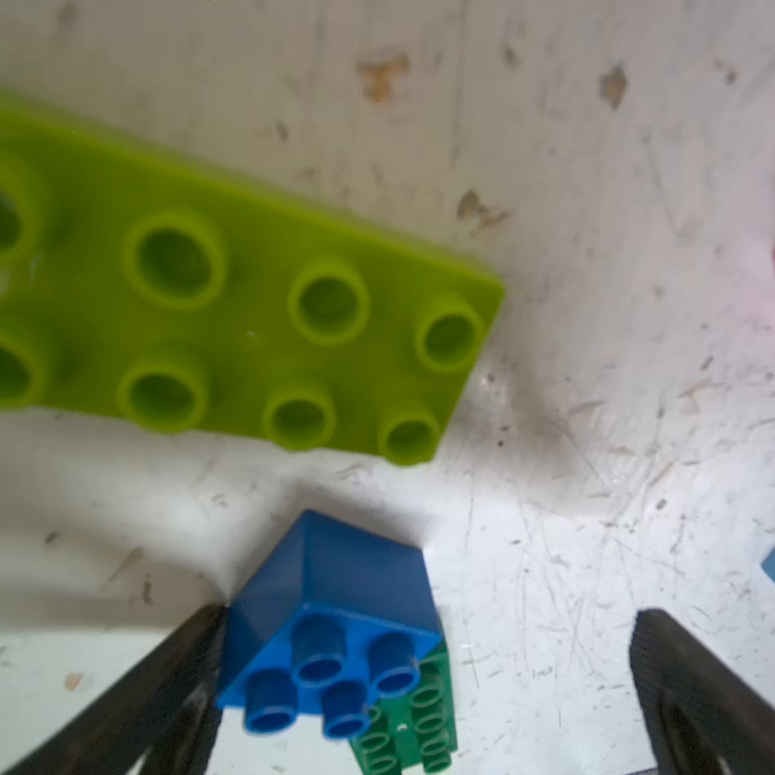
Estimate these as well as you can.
If the camera panned left, would the lime brick at (135, 286)'s distance from the centre of the view grow?
=> No.
If you sort the lime brick at (135, 286) and the blue square lego brick at (333, 620) by negative x ascending, which is at index 0, the blue square lego brick at (333, 620) or the lime brick at (135, 286)?
=> The blue square lego brick.
If detections are sorted by top-left-origin y in descending order, which comes first, the blue square lego brick at (333, 620) or the lime brick at (135, 286)?
=> The blue square lego brick.
If a photographer sorted just the blue square lego brick at (333, 620) and the lime brick at (135, 286) into near and far layers, would the blue square lego brick at (333, 620) go in the background or the foreground?
=> The background.
